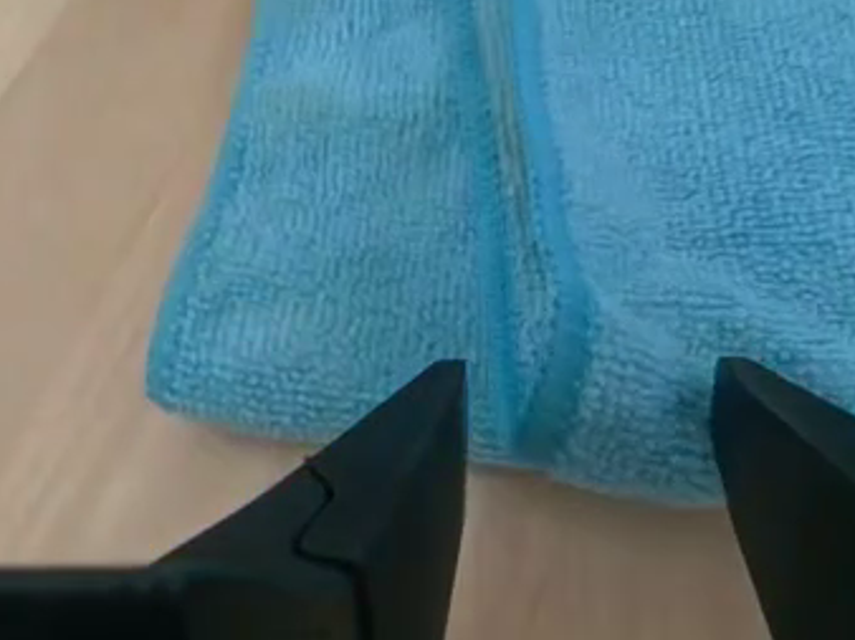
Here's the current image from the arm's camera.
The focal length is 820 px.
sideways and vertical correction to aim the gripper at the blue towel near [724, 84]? Move 2.5 centimetres to the right and 3.6 centimetres up.
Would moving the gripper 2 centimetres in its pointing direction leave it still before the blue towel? yes
